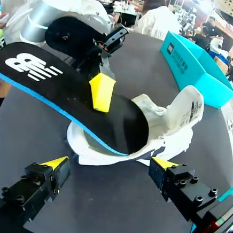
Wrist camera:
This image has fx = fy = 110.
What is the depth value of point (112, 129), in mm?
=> 130mm
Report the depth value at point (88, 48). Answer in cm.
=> 14.0cm
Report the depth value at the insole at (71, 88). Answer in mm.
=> 103mm
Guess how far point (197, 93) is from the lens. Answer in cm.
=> 13.0cm
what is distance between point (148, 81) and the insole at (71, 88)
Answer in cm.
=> 32.5cm
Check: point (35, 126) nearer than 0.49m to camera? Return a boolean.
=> true
